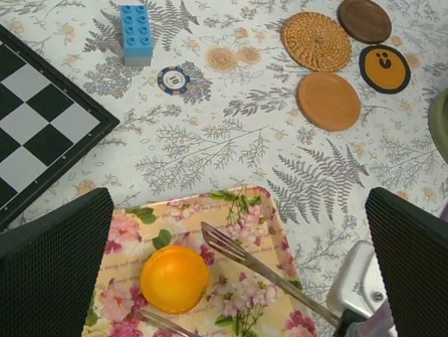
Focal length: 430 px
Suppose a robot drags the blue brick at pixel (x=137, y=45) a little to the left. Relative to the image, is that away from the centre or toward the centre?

Away from the centre.

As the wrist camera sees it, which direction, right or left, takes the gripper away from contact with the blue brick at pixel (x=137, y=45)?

Right.

